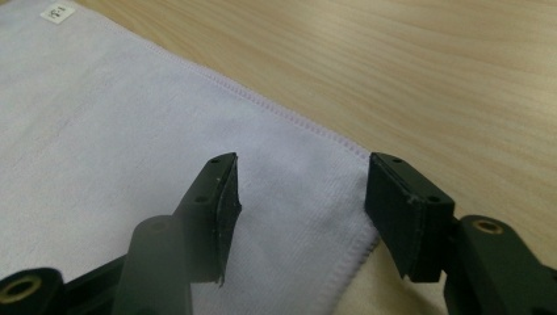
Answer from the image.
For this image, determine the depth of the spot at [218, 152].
Roughly 0.134 m.
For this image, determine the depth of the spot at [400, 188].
Roughly 0.075 m.
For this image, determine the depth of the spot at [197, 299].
Roughly 0.089 m.
